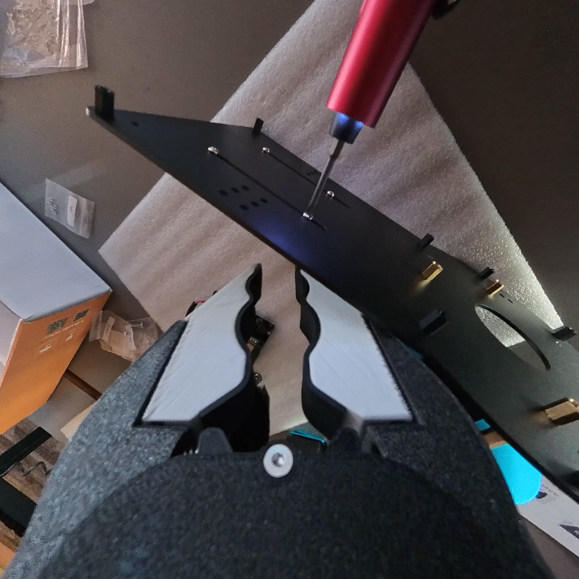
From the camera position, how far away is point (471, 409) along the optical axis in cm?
7.9

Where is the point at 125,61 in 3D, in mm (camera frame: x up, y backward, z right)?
(185, -209, -134)

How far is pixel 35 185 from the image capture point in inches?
10.56

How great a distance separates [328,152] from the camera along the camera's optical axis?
0.193 meters

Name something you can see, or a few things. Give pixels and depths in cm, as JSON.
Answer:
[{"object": "screwdriver", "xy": [381, 51], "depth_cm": 8.0}, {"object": "black metal plate", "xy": [358, 251], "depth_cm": 11.8}, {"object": "small screw", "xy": [307, 215], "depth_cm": 11.8}, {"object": "white foam sheet", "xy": [207, 234], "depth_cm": 23.9}, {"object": "small circuit board", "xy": [264, 328], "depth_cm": 25.0}]

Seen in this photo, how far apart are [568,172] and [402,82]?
12.0 cm

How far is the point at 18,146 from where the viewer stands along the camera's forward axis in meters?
0.258

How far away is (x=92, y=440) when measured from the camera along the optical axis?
0.056 m

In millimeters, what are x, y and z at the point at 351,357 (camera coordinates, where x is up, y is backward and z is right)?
(-21, -80, 19)

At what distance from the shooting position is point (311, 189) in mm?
156

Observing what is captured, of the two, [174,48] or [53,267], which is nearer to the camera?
[174,48]

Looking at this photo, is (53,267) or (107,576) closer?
(107,576)

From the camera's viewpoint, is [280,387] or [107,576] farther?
[280,387]

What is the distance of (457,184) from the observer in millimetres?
183

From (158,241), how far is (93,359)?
0.211 metres

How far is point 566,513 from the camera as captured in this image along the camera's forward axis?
0.806 feet

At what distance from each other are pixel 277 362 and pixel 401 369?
0.201 metres

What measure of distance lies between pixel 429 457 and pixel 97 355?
399 millimetres
